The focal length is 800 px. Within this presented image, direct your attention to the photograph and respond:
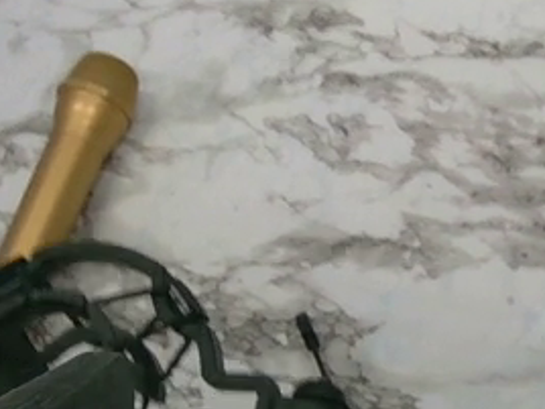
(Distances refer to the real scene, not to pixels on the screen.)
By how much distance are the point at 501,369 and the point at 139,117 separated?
0.960 ft

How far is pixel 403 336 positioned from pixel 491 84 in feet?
0.591

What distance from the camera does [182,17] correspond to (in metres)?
0.594

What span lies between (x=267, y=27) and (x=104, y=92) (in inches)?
4.98

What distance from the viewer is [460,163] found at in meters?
0.482

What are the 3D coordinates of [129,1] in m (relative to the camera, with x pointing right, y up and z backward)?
(-0.102, 0.147, -0.613)

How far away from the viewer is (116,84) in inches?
20.64

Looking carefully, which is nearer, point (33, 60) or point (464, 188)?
point (464, 188)

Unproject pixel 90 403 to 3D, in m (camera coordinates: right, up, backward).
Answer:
(-0.029, -0.032, -0.131)

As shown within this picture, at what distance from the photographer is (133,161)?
1.764 feet

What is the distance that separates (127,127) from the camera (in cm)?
53.4

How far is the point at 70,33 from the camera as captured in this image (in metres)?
0.609

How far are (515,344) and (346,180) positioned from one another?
0.480 feet

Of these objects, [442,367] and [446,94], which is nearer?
[442,367]

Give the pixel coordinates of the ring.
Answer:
(55, 324)

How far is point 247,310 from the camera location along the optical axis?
1.525 feet

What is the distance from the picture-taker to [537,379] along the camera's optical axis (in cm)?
40.5

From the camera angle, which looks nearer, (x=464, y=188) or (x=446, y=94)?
(x=464, y=188)
